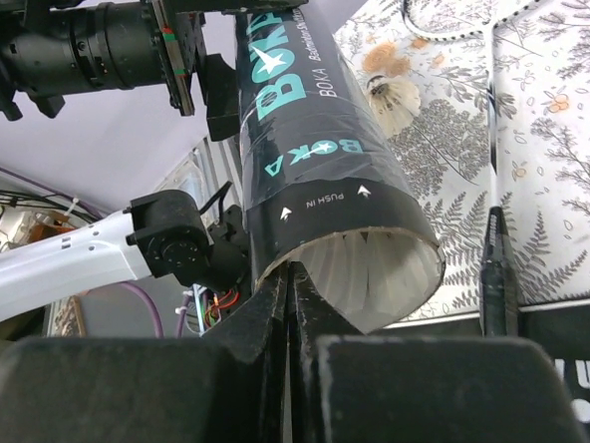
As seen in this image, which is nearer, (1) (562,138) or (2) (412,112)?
(1) (562,138)

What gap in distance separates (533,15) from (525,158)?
0.16 meters

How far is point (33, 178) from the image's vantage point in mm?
656

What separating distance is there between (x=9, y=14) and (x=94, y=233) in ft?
0.66

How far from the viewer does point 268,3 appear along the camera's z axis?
22.9 centimetres

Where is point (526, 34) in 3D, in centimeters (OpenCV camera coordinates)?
(22.2, -17.9, 37.3)

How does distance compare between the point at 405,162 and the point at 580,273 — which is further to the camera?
the point at 405,162

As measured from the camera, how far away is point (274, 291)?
4.22 inches

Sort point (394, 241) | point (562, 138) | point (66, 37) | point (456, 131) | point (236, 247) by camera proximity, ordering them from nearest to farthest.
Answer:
point (394, 241) < point (66, 37) < point (562, 138) < point (456, 131) < point (236, 247)

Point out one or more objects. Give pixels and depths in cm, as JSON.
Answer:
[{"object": "shuttlecock", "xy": [367, 269], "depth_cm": 16.3}]

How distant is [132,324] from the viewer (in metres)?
0.62

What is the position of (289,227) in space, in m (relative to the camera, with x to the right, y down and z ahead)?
(-0.002, 0.002, 0.120)

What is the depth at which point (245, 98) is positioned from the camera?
19.1cm

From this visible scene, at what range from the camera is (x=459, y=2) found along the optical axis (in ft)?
1.46

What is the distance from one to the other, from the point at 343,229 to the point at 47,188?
72.2cm

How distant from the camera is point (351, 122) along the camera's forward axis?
6.07 inches

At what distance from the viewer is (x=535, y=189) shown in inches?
12.31

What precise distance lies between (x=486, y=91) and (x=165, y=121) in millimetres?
507
